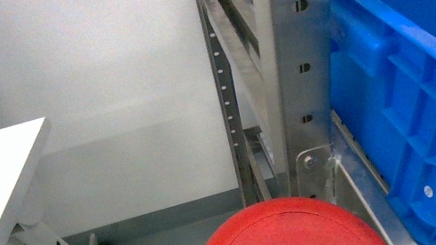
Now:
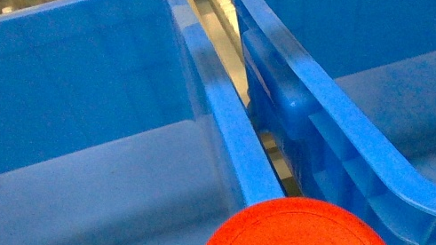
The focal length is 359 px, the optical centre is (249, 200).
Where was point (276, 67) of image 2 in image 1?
[356, 21]
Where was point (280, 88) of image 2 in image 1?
[362, 35]
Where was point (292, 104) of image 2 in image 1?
[375, 45]
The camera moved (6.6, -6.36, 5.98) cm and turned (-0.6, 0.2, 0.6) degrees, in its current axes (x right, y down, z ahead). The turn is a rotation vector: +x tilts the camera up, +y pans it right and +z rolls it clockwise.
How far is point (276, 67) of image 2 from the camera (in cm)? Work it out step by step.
Same point in image 1: (356, 21)
Lens distortion: small
Corrected for the turn = (356, 21) rotated by (0.6, -0.2, -0.6) degrees = (353, 15)
Parallax in x = 353 - 276 = 77 px
Pixels from centre = 353 - 249 = 104 px
Depth = (focal length × move right - pixels from centre × move ahead) / parallax = (359 × 6.6 - 104 × 5.98) / 77 = (2369.4 - 621.92) / 77 = 1747.48 / 77 = 22.7 cm
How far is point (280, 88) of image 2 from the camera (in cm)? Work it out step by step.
Same point in image 1: (362, 35)
Lens distortion: small
Corrected for the turn = (362, 35) rotated by (0.6, -0.2, -0.6) degrees = (359, 29)
Parallax in x = 359 - 280 = 79 px
Pixels from centre = 359 - 249 = 110 px
Depth = (focal length × move right - pixels from centre × move ahead) / parallax = (359 × 6.6 - 110 × 5.98) / 79 = (2369.4 - 657.8) / 79 = 1711.6 / 79 = 21.7 cm
